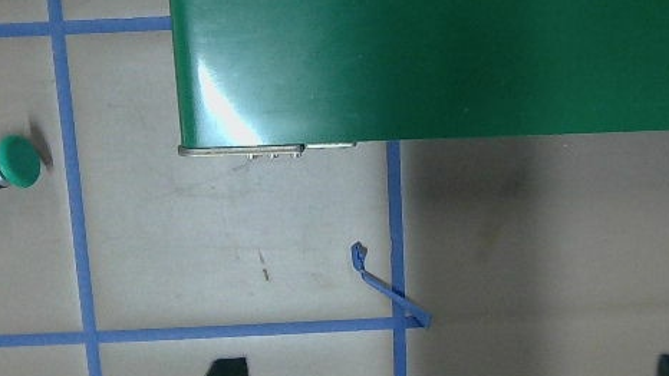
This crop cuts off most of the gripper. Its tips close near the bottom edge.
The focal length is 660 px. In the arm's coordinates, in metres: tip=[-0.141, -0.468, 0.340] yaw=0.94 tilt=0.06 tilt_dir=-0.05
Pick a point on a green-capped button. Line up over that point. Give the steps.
Green-capped button: pixel (16, 157)
Going straight down, the gripper lands at: (406, 130)
Gap right in the picture ≈ -0.272 m
Gap up in the picture ≈ -0.009 m
Picture right, in the arm's axes = (cos(yaw), sin(yaw)) = (cos(0.94), sin(0.94)) = (0.590, 0.808)
Picture up, in the arm's axes = (-sin(yaw), cos(yaw)) = (-0.808, 0.590)
Move = gap right × picture right + gap up × picture up = -0.272 × (0.590, 0.808) + (-0.009) × (-0.808, 0.590) = (-0.153, -0.225) m
New position = tip + move = (-0.141, -0.468) + (-0.153, -0.225) = (-0.294, -0.693) m
Distance to move = √((-0.153)² + (-0.225)²) = 0.272 m
Lined up before the move (within 0.02 m)? 0.272 ≥ 0.02, so no
